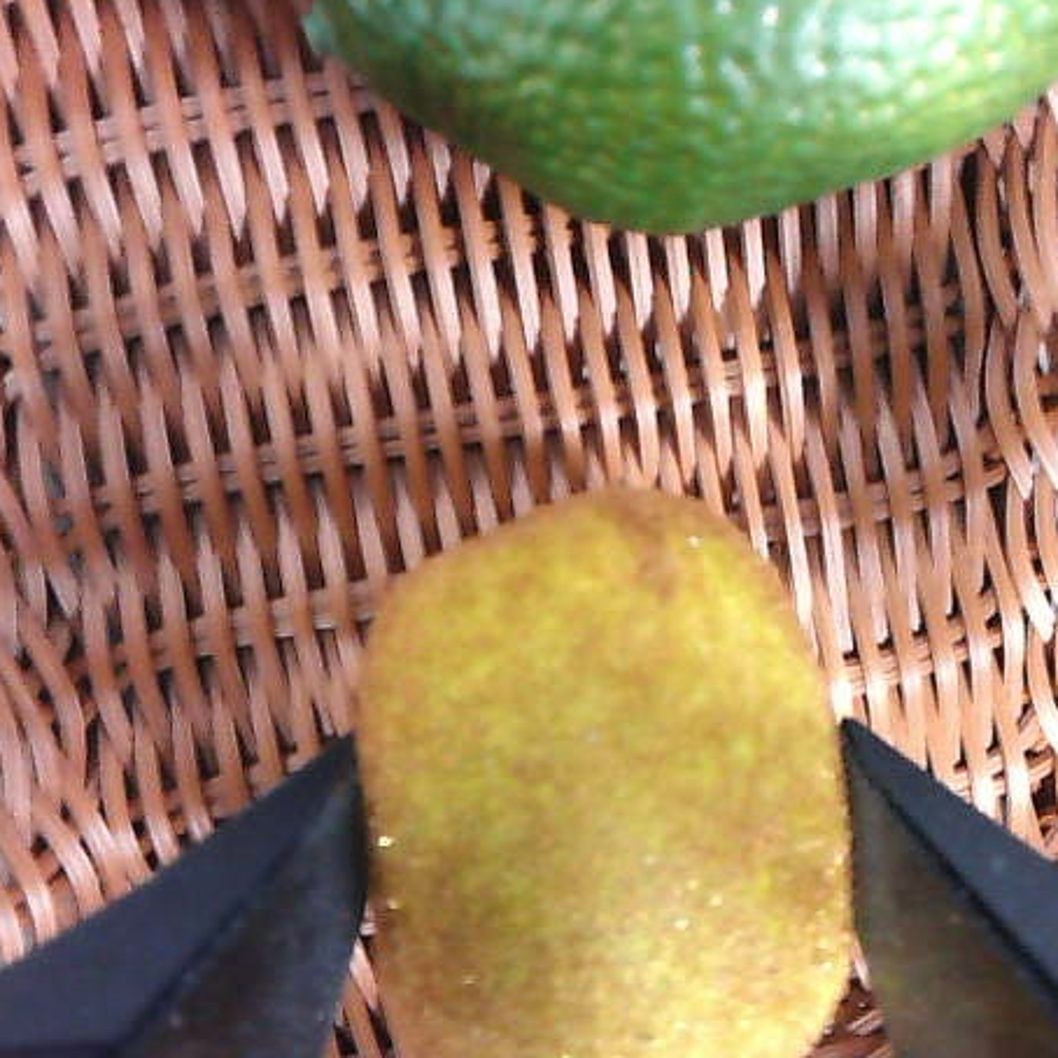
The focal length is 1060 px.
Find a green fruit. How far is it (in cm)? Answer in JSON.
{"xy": [707, 54], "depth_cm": 9.7}
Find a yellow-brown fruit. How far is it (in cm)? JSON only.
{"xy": [604, 777], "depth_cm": 9.9}
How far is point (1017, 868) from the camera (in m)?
0.087
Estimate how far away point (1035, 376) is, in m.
0.143
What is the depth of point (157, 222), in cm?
13.6
